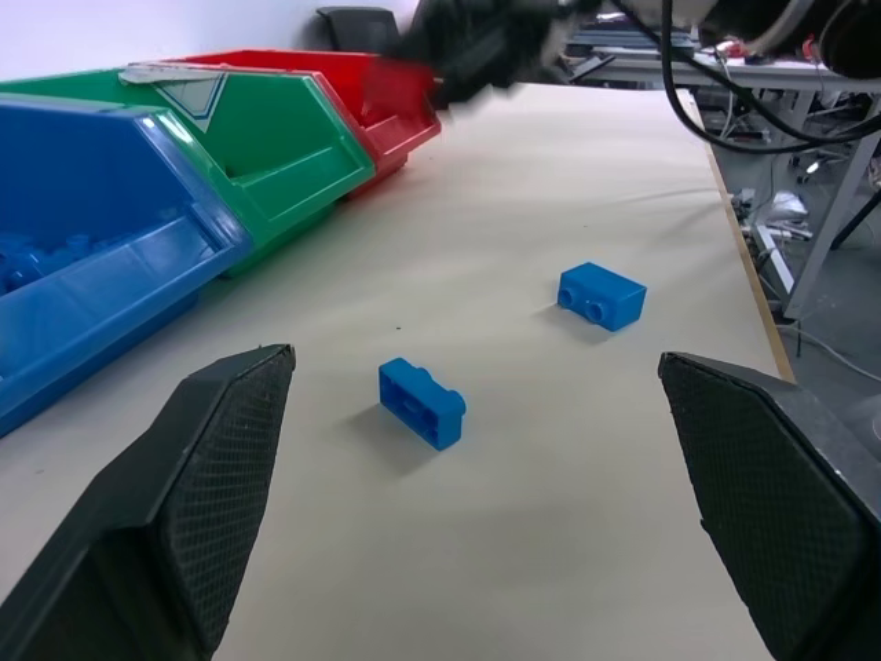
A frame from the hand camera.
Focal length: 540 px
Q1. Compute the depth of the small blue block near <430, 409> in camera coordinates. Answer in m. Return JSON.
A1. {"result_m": 0.165}

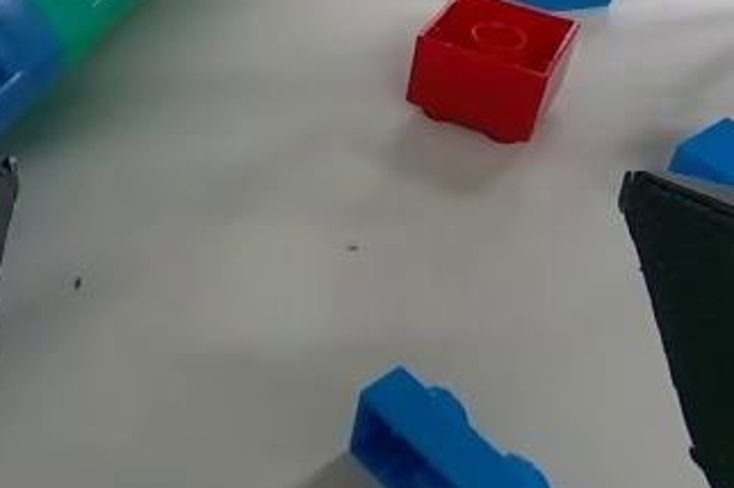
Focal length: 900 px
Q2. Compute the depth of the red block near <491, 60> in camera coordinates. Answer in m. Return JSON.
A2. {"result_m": 0.211}

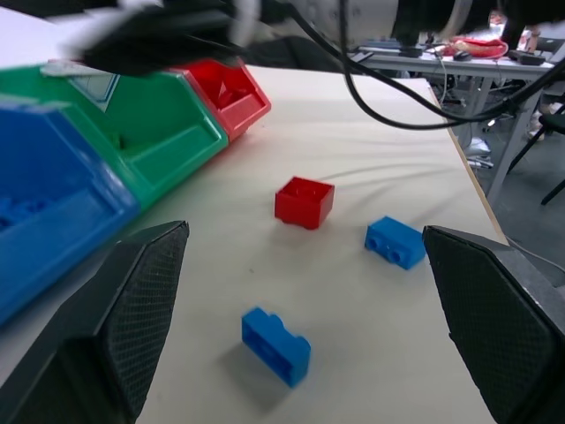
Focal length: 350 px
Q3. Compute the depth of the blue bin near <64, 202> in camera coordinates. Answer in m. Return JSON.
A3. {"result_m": 0.166}

